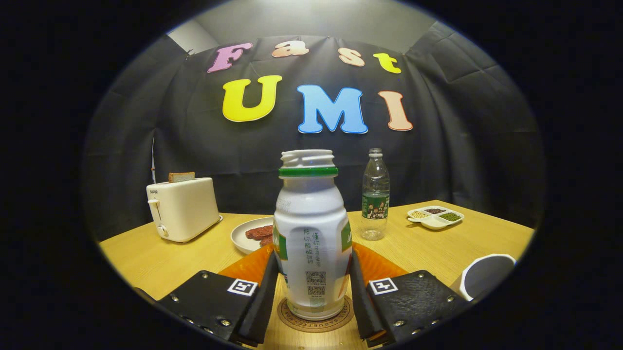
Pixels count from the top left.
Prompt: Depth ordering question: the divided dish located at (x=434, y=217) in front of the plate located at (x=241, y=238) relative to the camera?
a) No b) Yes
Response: a

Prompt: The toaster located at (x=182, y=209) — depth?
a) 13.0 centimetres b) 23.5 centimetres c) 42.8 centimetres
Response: b

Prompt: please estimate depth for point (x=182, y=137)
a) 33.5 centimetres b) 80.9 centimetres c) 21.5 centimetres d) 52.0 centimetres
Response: d

